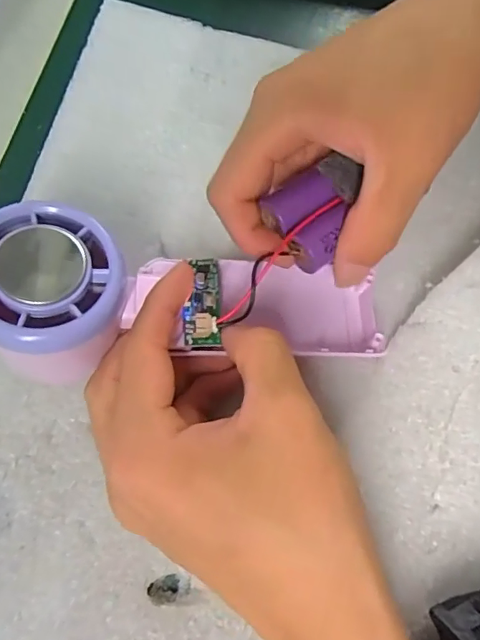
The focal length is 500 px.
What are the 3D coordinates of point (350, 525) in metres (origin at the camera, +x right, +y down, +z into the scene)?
(0.033, 0.062, 0.151)

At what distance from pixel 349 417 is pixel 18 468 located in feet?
0.469

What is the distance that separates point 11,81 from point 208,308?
0.737ft

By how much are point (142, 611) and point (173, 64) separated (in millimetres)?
257

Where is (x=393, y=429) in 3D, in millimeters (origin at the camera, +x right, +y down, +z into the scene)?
(66, 47, 217)

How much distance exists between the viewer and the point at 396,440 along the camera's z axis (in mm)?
216

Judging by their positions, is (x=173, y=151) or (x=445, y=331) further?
(x=173, y=151)

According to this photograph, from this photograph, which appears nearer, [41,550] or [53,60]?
[41,550]

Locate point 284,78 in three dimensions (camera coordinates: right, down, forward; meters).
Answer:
(0.016, -0.085, 0.177)

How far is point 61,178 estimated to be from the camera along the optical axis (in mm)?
243

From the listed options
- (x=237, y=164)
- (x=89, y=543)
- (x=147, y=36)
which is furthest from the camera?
(x=147, y=36)

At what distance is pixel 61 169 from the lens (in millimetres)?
244

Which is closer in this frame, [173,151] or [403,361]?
[403,361]

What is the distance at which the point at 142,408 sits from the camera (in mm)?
159

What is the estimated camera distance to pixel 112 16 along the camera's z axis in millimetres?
264

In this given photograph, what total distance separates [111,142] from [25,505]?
0.172 m

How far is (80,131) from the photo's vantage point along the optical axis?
25.0cm

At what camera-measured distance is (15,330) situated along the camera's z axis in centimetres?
16.5

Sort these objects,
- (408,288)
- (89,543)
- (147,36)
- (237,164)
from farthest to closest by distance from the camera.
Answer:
(147,36) > (408,288) > (89,543) > (237,164)

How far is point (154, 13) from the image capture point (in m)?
0.266

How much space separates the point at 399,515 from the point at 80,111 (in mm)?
241

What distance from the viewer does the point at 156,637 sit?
0.648 ft

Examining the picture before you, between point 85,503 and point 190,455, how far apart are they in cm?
8.4
